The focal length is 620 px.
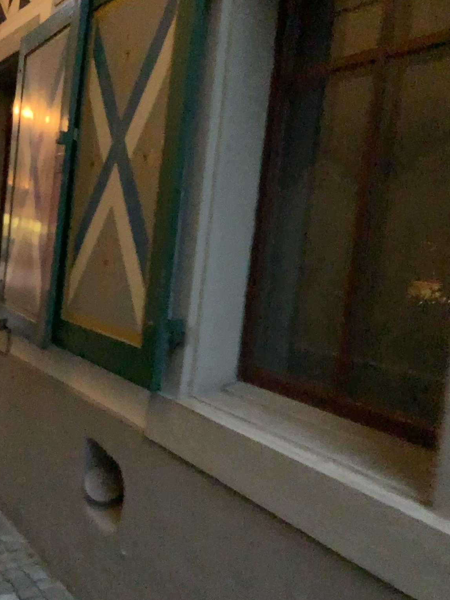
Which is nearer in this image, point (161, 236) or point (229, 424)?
point (229, 424)

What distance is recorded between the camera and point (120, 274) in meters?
2.24

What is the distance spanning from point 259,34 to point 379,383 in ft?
3.85

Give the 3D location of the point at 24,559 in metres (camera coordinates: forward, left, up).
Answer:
(2.73, 0.87, -1.13)

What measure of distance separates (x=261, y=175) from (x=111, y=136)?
61 centimetres

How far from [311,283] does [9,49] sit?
286 cm

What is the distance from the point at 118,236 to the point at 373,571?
4.67ft

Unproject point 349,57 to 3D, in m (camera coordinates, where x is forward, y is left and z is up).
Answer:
(1.89, -0.38, 0.73)

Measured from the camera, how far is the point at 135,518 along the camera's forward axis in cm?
214

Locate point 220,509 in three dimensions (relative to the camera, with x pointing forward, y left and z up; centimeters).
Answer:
(174, 1, -58)

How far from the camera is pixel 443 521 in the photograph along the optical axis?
1.17 m

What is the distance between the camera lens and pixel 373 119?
1.74 meters

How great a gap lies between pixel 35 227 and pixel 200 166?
1.38 metres

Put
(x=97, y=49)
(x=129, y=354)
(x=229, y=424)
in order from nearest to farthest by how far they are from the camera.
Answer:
1. (x=229, y=424)
2. (x=129, y=354)
3. (x=97, y=49)

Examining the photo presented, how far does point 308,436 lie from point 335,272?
49cm

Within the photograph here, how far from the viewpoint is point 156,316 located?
1.97 meters

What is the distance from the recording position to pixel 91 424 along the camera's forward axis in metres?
2.54

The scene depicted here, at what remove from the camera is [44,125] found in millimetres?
3121

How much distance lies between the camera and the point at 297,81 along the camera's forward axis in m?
2.03

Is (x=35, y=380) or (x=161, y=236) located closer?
(x=161, y=236)

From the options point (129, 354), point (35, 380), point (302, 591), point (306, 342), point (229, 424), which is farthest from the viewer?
point (35, 380)

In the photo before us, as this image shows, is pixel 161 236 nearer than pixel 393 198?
No

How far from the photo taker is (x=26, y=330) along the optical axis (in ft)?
9.92
